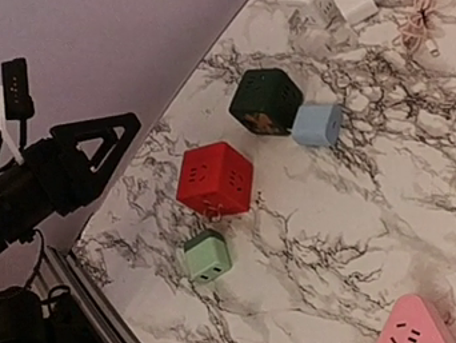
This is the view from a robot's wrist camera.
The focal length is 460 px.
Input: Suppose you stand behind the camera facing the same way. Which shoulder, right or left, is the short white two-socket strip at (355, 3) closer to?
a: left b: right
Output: b
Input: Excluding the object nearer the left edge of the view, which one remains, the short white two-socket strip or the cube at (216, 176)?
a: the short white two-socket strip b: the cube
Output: a
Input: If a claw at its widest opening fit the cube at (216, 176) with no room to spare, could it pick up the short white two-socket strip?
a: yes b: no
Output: a
